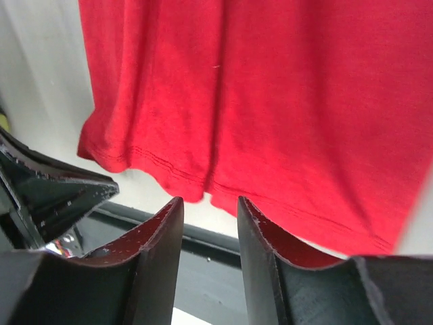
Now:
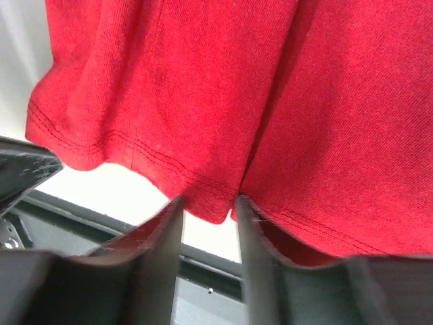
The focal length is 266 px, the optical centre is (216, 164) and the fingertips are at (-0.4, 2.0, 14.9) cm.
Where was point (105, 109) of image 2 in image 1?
[126, 133]
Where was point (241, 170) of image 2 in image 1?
[207, 166]
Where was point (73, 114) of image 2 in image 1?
[107, 138]
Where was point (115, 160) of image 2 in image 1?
[135, 166]
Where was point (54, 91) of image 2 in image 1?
[96, 125]
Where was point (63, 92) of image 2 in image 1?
[101, 125]
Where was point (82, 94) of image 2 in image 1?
[112, 125]
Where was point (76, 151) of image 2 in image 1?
[110, 160]
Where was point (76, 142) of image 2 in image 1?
[110, 155]
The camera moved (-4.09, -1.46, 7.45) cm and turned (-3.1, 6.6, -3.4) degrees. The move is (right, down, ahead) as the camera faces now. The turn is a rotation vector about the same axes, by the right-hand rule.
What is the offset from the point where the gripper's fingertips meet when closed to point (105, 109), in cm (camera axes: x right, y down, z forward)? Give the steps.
Match in image 1: (126, 133)
Lens distortion: small
Without the rotation = (126, 133) rotated by (3.1, -6.6, 3.4) degrees = (92, 110)
Parallax in x = 92 - 105 = -13 px
Pixels from centre = 92 - 216 = -124 px
Depth = (focal length × move right - pixels from centre × move ahead) / parallax = (266 × (-4.09) - (-124) × 7.45) / (-13) = (-1087.94 - (-923.8)) / (-13) = -164.14 / (-13) = 12.6 cm
Right of the camera = (x - centre x) × depth / focal length = (105 - 216) × 12.6 / 266 = -5.3 cm
Down from the camera = (y - centre y) × depth / focal length = (109 - 164) × 12.6 / 266 = -2.6 cm
From the fingertips = (right, down, depth) - fingertips = (-5.3, -2.6, 12.6) - (-0.4, 2.0, 14.9) = (-4.9, -4.6, -2.3) cm
Would closing now pinch that exact spot? no
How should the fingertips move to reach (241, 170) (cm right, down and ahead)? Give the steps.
Match in image 1: (207, 166)
Lens distortion: small
Without the rotation = (207, 166) rotated by (3.1, -6.6, 3.4) degrees = (176, 150)
Parallax in x = 176 - 241 = -65 px
Pixels from centre = 176 - 216 = -40 px
Depth = (focal length × move right - pixels from centre × move ahead) / parallax = (266 × (-4.09) - (-40) × 7.45) / (-65) = (-1087.94 - (-298)) / (-65) = -789.94 / (-65) = 12.2 cm
Right of the camera = (x - centre x) × depth / focal length = (241 - 216) × 12.2 / 266 = 1.1 cm
Down from the camera = (y - centre y) × depth / focal length = (170 - 164) × 12.2 / 266 = 0.3 cm
From the fingertips = (right, down, depth) - fingertips = (1.1, 0.3, 12.2) - (-0.4, 2.0, 14.9) = (1.5, -1.7, -2.7) cm
Would closing now pinch that exact spot? no
